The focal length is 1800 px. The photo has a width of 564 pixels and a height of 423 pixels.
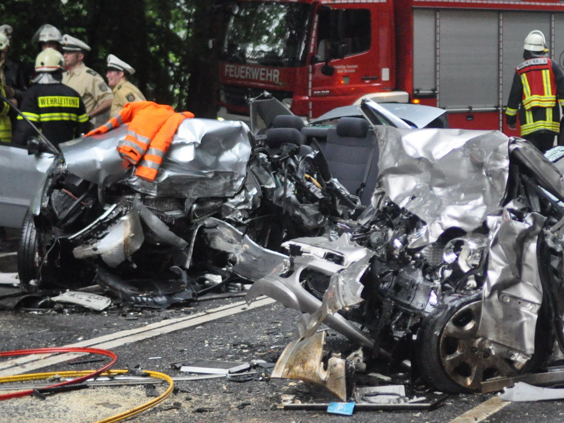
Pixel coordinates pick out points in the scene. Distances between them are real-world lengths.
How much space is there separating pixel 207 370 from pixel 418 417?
1930 millimetres

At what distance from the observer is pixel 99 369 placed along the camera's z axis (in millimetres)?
10596

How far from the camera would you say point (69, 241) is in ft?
45.4

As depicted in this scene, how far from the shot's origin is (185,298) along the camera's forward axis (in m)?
14.0

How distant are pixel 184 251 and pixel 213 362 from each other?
3.64m

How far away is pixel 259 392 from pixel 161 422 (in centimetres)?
99

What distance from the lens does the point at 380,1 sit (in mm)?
27066

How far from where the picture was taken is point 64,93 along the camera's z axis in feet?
58.5

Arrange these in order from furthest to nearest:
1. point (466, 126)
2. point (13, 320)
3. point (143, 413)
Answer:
point (466, 126)
point (13, 320)
point (143, 413)

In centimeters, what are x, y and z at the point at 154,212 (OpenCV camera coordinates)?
(-98, 1, 1386)

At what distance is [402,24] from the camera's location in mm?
27968

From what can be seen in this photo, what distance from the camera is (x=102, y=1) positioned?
25.1m

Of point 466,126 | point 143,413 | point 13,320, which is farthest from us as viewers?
point 466,126

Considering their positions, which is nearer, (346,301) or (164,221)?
(346,301)

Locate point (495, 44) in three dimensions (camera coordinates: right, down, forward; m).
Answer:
(3.55, -2.78, 29.95)

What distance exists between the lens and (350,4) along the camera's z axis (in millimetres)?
26695

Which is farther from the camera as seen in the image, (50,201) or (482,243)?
(50,201)

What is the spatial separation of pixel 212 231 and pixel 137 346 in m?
2.72

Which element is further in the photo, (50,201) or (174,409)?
(50,201)

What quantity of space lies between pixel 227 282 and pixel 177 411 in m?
5.70

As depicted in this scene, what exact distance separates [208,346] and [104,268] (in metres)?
2.44

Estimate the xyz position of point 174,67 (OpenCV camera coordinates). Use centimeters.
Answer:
(-161, -216, 2702)

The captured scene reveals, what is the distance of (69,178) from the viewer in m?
14.0
